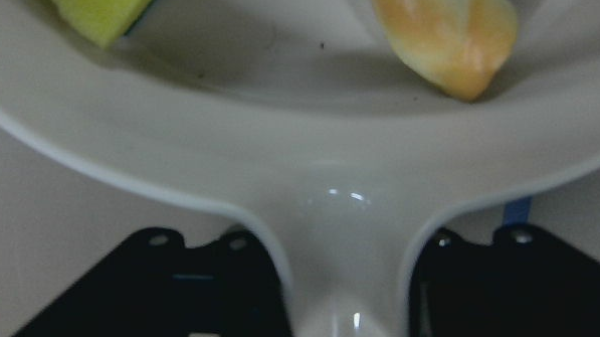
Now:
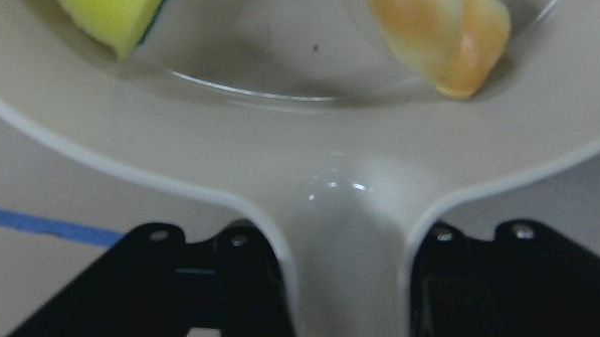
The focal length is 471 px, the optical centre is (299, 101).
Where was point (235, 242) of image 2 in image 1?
on the gripper
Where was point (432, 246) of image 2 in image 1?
on the gripper
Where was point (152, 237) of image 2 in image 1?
on the gripper
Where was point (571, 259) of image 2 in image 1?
on the gripper
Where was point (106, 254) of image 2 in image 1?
on the gripper
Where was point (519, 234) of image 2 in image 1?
on the gripper
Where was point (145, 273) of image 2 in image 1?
on the gripper
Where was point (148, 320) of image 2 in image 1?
on the gripper
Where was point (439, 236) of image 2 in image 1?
on the gripper
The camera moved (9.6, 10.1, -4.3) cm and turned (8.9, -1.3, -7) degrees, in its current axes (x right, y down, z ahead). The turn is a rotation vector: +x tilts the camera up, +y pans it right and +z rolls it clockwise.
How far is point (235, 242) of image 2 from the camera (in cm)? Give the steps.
In image 1: it moves with the camera, so can't triangulate
Depth by eye ~ 10.5 cm
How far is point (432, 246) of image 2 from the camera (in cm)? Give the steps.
In image 1: it moves with the camera, so can't triangulate
Depth by eye ~ 10.8 cm
